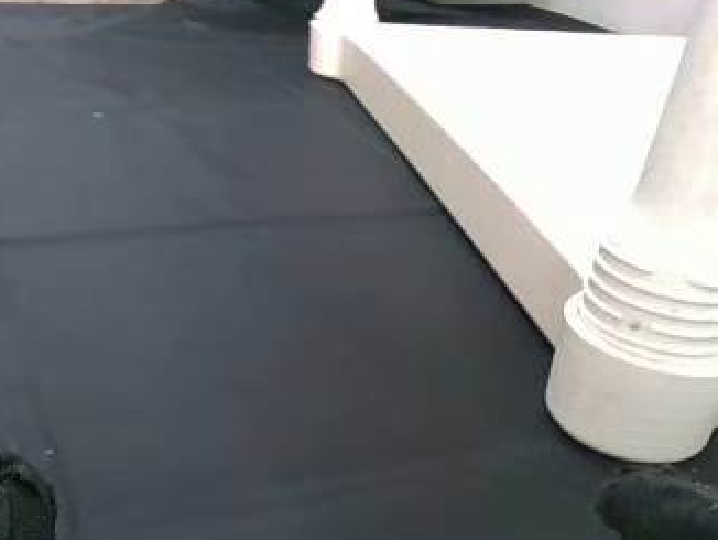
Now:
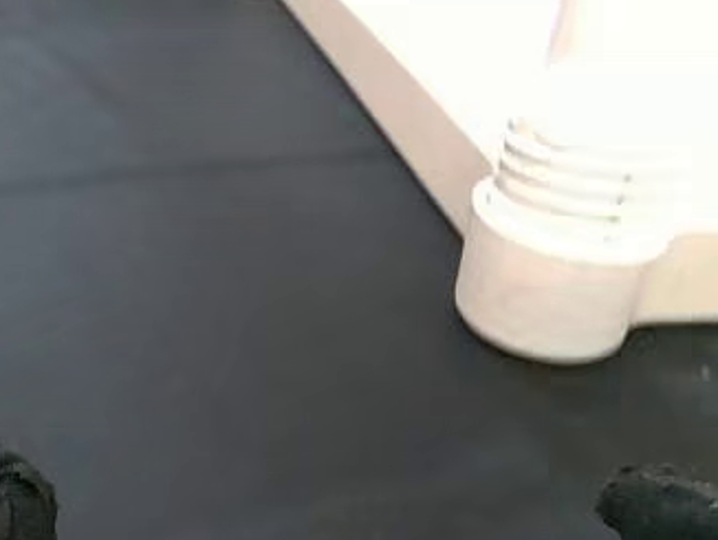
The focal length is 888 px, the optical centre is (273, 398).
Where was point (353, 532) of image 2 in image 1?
[387, 480]
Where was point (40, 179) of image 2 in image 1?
[162, 225]
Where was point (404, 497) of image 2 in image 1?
[428, 459]
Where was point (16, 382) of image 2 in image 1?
[144, 369]
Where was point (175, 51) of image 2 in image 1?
[272, 125]
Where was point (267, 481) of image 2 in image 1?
[327, 444]
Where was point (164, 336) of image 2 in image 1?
[255, 342]
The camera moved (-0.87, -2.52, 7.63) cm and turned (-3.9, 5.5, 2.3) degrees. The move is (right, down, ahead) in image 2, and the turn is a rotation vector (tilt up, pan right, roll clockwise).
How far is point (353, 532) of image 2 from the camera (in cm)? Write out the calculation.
In image 1: (387, 480)
Lens distortion: small
Corrected for the turn = (387, 480) rotated by (3.9, -5.5, -2.3) degrees = (303, 416)
Disparity in y = 416 - 532 = -116 px
Pixels from centre = 416 - 398 = 18 px
Depth = (focal length × move down - pixels from centre × move ahead) / disparity = (888 × (-2.52) - 18 × 7.63) / (-116) = (-2237.76 - 137.34) / (-116) = -2375.1 / (-116) = 20.5 cm
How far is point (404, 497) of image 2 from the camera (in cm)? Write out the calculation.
In image 1: (428, 459)
Lens distortion: small
Corrected for the turn = (428, 459) rotated by (3.9, -5.5, -2.3) degrees = (342, 394)
Disparity in y = 394 - 497 = -103 px
Pixels from centre = 394 - 398 = -4 px
Depth = (focal length × move down - pixels from centre × move ahead) / disparity = (888 × (-2.52) - (-4) × 7.63) / (-103) = (-2237.76 - (-30.52)) / (-103) = -2207.24 / (-103) = 21.4 cm
